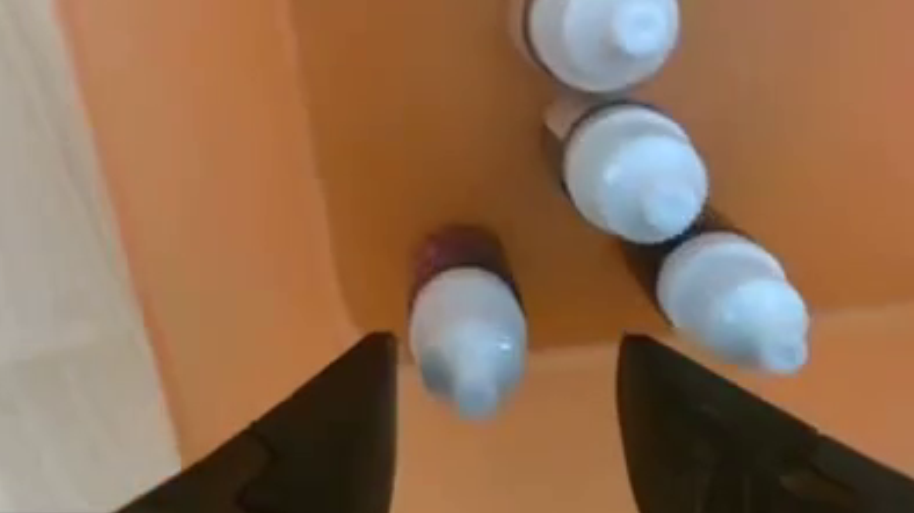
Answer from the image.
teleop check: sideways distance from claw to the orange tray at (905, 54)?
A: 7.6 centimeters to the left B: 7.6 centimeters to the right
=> B
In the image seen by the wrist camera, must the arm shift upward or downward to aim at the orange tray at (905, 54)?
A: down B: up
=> B
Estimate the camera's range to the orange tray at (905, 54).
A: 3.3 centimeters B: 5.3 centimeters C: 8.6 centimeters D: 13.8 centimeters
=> D
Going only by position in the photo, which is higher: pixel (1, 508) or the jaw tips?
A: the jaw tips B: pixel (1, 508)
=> A
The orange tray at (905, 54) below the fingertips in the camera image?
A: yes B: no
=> B
